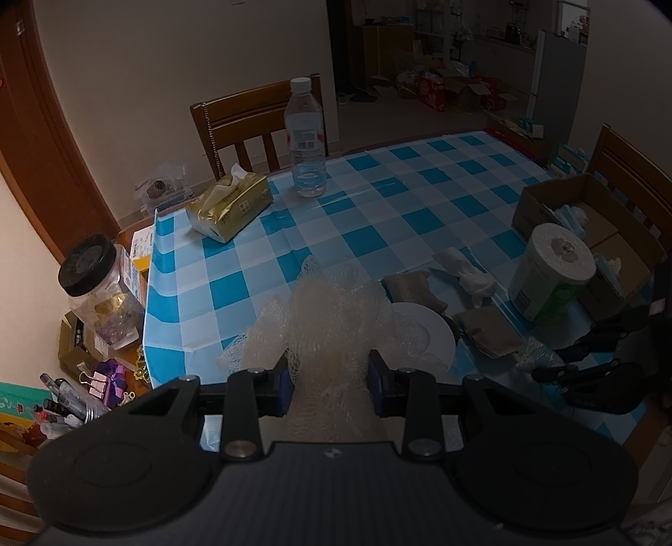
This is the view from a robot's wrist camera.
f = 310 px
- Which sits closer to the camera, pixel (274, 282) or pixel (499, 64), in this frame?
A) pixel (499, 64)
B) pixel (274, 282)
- B
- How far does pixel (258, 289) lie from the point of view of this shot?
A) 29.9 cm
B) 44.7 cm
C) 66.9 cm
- B
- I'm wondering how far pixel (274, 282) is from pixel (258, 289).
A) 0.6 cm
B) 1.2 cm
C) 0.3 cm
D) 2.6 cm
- D
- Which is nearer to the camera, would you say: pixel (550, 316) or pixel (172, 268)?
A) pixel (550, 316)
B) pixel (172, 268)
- A
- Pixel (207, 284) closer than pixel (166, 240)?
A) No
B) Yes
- B
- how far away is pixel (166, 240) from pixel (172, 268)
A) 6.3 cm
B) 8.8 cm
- B
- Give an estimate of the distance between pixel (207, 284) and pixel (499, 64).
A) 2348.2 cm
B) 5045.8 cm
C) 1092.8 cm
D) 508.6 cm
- D
